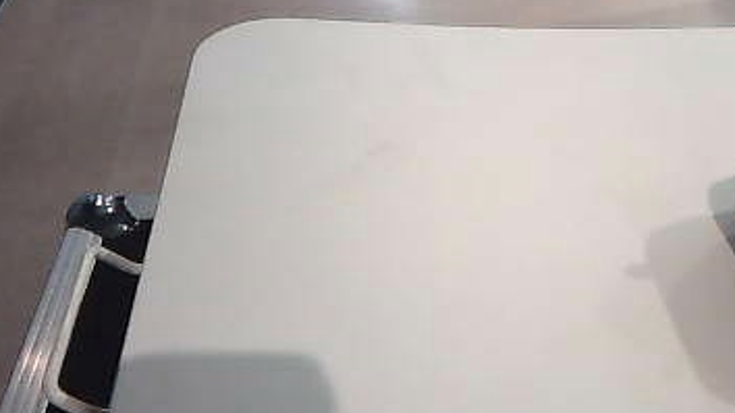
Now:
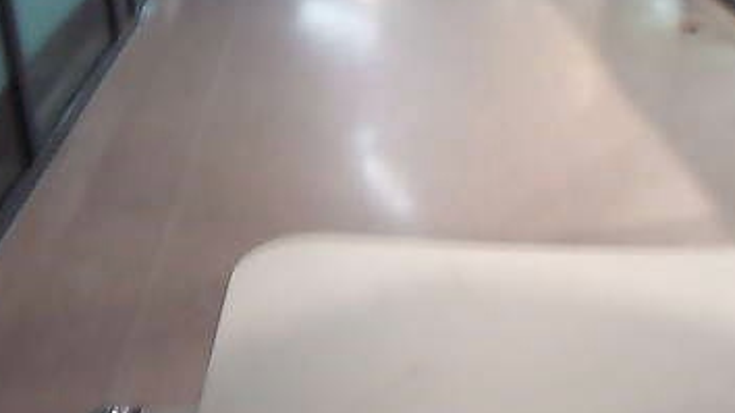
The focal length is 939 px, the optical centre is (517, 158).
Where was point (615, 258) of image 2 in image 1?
[588, 38]
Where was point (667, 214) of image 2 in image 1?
[662, 0]
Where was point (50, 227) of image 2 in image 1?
[35, 19]
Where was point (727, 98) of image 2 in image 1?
out of view
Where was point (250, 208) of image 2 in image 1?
out of view
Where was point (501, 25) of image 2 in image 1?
out of view
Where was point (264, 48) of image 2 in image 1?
out of view
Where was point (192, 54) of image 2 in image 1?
out of view
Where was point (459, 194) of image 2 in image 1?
out of view
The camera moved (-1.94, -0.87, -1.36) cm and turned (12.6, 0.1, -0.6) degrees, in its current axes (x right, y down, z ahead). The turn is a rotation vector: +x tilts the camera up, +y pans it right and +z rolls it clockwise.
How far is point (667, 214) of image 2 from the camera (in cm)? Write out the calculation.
Same point in image 1: (662, 0)
Lens distortion: small
Without the rotation = (662, 0) rotated by (-12.6, -0.1, 0.6) degrees = (659, 210)
Disparity in x = 659 - 667 = -8 px, too small to triangulate
Depth by eye ≈ 225.0 cm
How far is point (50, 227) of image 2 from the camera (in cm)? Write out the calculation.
Same point in image 1: (35, 19)
Lens distortion: small
Without the rotation = (35, 19) rotated by (-12.6, -0.1, 0.6) degrees = (38, 222)
Disparity in x = 38 - 50 = -12 px
Pixels from centre = 38 - 517 = -479 px
Depth = (focal length · move right - pixels from centre · move ahead) / disparity = (939 · (-1.94) - (-479) · (-1.36)) / (-12) = (-1821.66 - 651.44) / (-12) = -2473.1 / (-12) = 206.1 cm
